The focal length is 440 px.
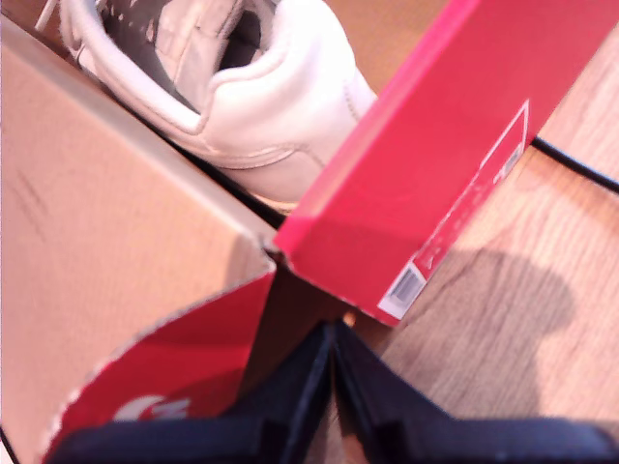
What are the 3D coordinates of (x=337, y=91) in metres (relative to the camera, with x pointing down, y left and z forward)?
(-0.049, -0.005, 0.144)

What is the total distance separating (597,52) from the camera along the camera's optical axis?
196 mm

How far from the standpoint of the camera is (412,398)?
0.09 m

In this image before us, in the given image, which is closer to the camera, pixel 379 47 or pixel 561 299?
pixel 561 299

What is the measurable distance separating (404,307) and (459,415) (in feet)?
0.15

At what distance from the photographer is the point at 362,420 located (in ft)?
0.27

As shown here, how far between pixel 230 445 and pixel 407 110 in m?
0.07

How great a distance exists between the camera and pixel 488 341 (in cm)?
17.4

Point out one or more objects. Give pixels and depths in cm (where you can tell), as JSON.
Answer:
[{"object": "box wall", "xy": [426, 185], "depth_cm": 11.6}, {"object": "red lid", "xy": [156, 388]}]

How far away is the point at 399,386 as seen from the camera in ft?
0.30

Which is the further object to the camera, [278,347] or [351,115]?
[278,347]

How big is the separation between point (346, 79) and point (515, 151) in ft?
0.26

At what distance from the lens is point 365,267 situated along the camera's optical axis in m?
0.11

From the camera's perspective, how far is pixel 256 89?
13.2 centimetres

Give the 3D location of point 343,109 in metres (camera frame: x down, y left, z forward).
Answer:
(-0.045, -0.008, 0.149)

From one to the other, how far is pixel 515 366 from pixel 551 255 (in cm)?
4.7

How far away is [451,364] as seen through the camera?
176mm
